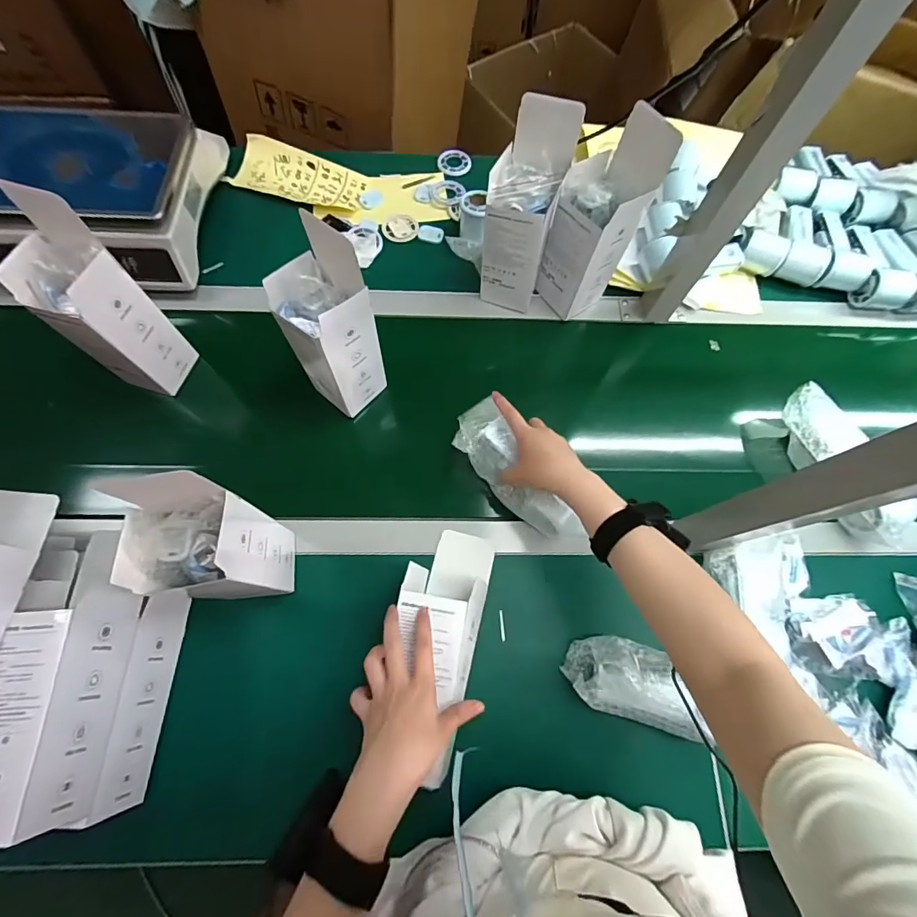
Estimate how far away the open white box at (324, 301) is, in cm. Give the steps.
Edge pixels: (299, 209), (366, 405)
Real size: about 23.8 cm
Apparent size = sqrt((366 - 299)^2 + (405 - 209)^2) = 207 px
Focal length: about 440 px
Depth = focal length * real size / apparent size = 440 * 23.8 / 207 = 50.6 cm
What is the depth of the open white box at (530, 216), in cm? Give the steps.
Edge pixels: (552, 96), (490, 304)
Real size: about 27.5 cm
Apparent size = sqrt((552 - 490)^2 + (304 - 96)^2) = 217 px
Depth = focal length * real size / apparent size = 440 * 27.5 / 217 = 55.8 cm
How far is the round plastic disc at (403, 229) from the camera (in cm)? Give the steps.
Edge pixels: (382, 229), (419, 229)
Real size: about 5.8 cm
Apparent size = 419 - 382 = 37 px
Depth = focal length * real size / apparent size = 440 * 5.8 / 37 = 69.0 cm
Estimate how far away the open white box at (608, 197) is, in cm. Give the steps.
Edge pixels: (652, 108), (547, 304)
Real size: about 28.3 cm
Apparent size = sqrt((652 - 547)^2 + (304 - 108)^2) = 222 px
Depth = focal length * real size / apparent size = 440 * 28.3 / 222 = 56.1 cm
